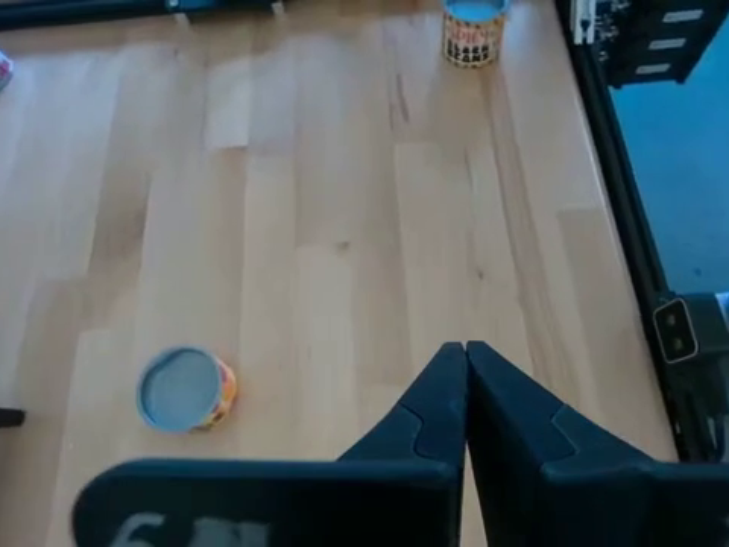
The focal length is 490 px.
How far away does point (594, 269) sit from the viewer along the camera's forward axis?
40.1 centimetres

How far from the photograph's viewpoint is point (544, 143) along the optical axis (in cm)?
45.4

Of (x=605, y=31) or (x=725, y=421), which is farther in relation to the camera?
(x=605, y=31)

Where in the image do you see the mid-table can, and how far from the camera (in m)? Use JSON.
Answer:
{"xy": [186, 388], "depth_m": 0.383}

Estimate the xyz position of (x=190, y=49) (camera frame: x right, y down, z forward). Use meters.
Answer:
(-0.186, -0.242, 0.552)

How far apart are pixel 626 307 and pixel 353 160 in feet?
0.91

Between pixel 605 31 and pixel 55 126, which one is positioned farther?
pixel 605 31

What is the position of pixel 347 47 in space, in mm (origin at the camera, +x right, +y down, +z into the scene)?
(-17, -239, 527)

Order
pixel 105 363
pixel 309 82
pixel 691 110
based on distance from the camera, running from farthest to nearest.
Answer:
pixel 691 110
pixel 309 82
pixel 105 363

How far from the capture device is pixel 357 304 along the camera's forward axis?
1.372 ft

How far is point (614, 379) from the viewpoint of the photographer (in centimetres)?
36.7

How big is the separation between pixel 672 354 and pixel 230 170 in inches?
16.33

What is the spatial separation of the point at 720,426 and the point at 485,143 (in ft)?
1.00

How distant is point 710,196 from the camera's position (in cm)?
124.2

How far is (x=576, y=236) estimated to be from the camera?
0.41 meters

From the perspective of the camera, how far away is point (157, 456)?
395 millimetres

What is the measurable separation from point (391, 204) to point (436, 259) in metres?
0.07

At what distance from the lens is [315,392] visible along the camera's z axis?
0.40 m
